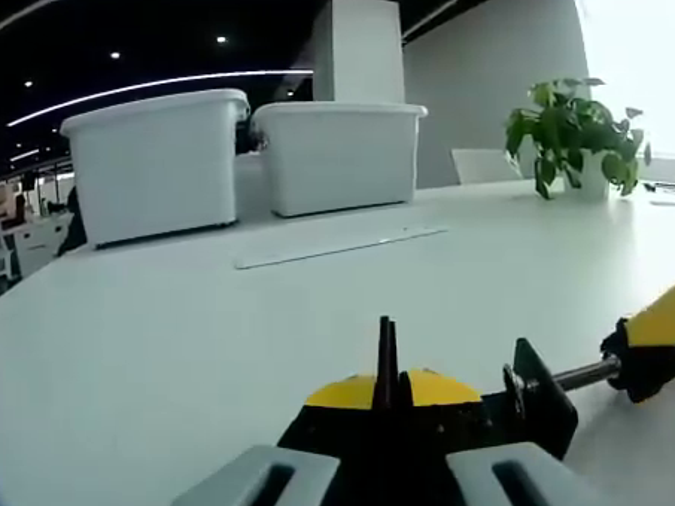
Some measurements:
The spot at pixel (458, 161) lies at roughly 133 centimetres from the camera.
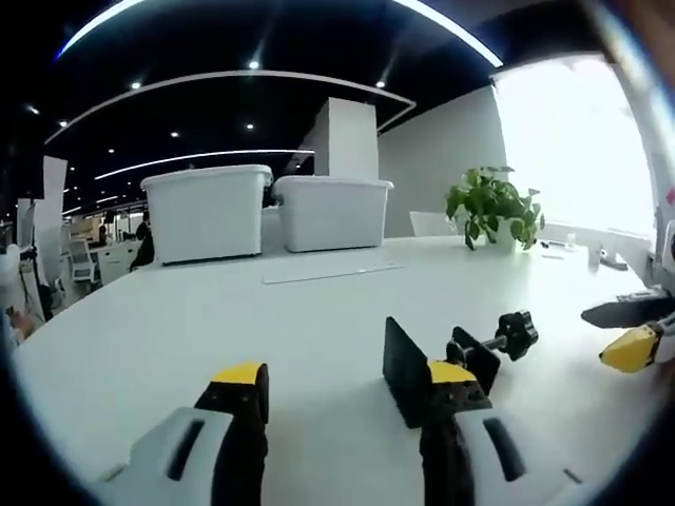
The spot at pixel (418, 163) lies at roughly 336 centimetres from the camera.
